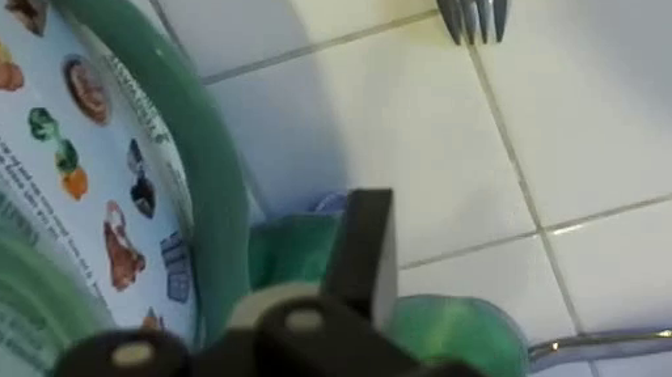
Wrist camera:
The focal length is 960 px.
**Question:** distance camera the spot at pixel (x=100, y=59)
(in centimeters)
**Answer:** 32 centimeters

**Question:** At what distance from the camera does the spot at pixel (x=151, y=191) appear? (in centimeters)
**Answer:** 32 centimeters

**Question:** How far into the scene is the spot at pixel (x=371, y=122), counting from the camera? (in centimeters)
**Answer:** 40 centimeters

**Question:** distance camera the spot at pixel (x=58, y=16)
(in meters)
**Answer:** 0.30 meters

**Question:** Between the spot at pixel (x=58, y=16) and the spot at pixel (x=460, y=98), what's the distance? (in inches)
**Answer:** 6 inches

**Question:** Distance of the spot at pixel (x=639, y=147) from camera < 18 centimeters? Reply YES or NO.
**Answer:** NO

